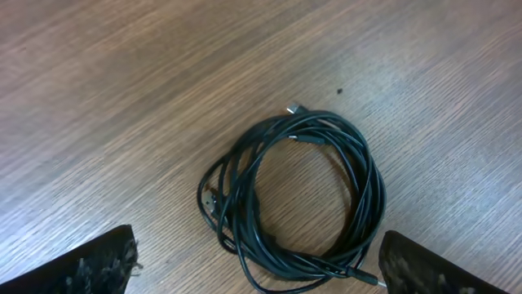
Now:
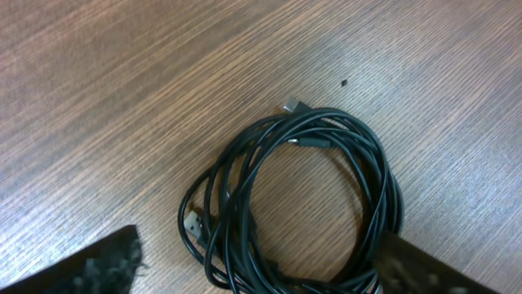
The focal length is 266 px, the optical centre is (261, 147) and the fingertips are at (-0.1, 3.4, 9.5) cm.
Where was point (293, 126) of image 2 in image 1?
[293, 124]
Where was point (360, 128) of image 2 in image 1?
[350, 130]
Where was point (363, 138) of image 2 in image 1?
[353, 138]
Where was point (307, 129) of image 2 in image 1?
[305, 128]
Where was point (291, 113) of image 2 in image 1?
[292, 114]
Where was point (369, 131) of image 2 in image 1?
[358, 133]
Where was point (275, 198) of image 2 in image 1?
[276, 184]
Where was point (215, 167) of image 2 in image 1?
[228, 155]
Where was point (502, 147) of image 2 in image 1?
[480, 152]
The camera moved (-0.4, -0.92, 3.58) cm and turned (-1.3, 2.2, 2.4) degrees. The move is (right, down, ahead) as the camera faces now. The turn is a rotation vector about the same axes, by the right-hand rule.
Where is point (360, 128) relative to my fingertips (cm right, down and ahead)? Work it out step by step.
In image 1: (350, 130)
Lens distortion: small
Corrected for the turn = (350, 130) rotated by (1.3, -2.2, -2.4) degrees = (338, 121)
Parallax in x = 338 - 360 = -22 px
Pixels from centre = 338 - 261 = 77 px
Depth = (focal length · move right - pixels from centre · move ahead) / parallax = (266 · (-0.4) - 77 · 3.58) / (-22) = (-106.4 - 275.66) / (-22) = -382.06 / (-22) = 17.4 cm
Right of the camera = (x - centre x) · depth / focal length = (360 - 261) · 17.4 / 266 = 6.5 cm
Down from the camera = (y - centre y) · depth / focal length = (128 - 147) · 17.4 / 266 = -1.2 cm
From the fingertips = (right, down, depth) - fingertips = (6.5, -1.2, 17.4) - (-0.1, 3.4, 9.5) = (6.6, -4.6, 7.9) cm
Would the fingertips close on that exact spot? no
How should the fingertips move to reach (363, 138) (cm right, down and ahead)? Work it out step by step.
In image 1: (353, 138)
Lens distortion: small
Corrected for the turn = (353, 138) rotated by (1.3, -2.2, -2.4) degrees = (341, 129)
Parallax in x = 341 - 363 = -22 px
Pixels from centre = 341 - 261 = 80 px
Depth = (focal length · move right - pixels from centre · move ahead) / parallax = (266 · (-0.4) - 80 · 3.58) / (-22) = (-106.4 - 286.4) / (-22) = -392.8 / (-22) = 17.9 cm
Right of the camera = (x - centre x) · depth / focal length = (363 - 261) · 17.9 / 266 = 6.9 cm
Down from the camera = (y - centre y) · depth / focal length = (138 - 147) · 17.9 / 266 = -0.6 cm
From the fingertips = (right, down, depth) - fingertips = (6.9, -0.6, 17.9) - (-0.1, 3.4, 9.5) = (7.0, -4.0, 8.4) cm
Would the fingertips close on that exact spot? no
